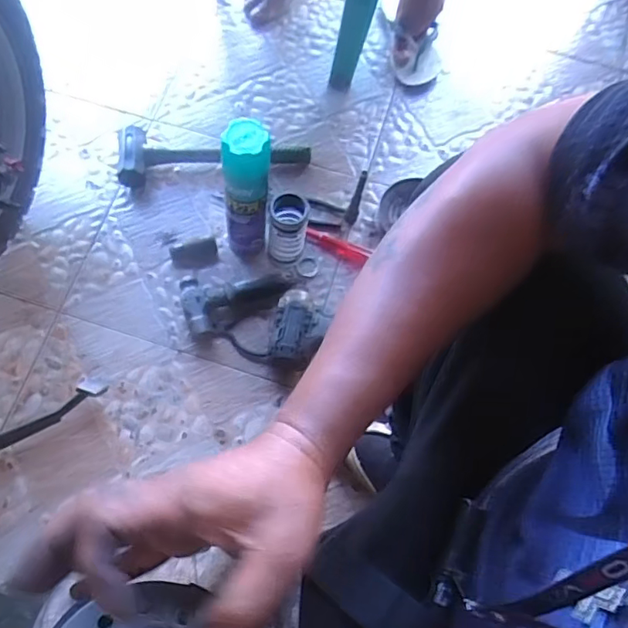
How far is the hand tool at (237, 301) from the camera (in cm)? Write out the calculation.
Edges: (180, 291), (294, 282)
Physical size parallel to the image plane: about 18.5 cm
Size in pixels = sqrt((294 - 180)^2 + (291 - 282)^2) = 114 px
Focal length: about 520 px
Depth = focal length * physical size / size in pixels = 520 * 18.5 / 114 = 84.4 cm
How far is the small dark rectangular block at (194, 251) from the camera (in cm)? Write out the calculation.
Edges: (171, 259), (217, 248)
Physical size parallel to the image plane: about 8.0 cm
Size in pixels = sqrt((217 - 171)^2 + (259 - 248)^2) = 47 px
Depth = focal length * physical size / size in pixels = 520 * 8.0 / 47 = 88.5 cm
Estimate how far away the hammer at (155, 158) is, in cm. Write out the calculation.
Edges: (119, 155), (310, 161)
Physical size parallel to the image plane: about 33.9 cm
Size in pixels = sqrt((310 - 119)^2 + (161 - 155)^2) = 191 px
Depth = focal length * physical size / size in pixels = 520 * 33.9 / 191 = 92.3 cm
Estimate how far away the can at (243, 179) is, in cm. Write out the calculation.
Edges: (244, 117), (244, 258)
Physical size parallel to the image plane: about 20.9 cm
Size in pixels = 258 - 117 = 141 px
Depth = focal length * physical size / size in pixels = 520 * 20.9 / 141 = 77.1 cm
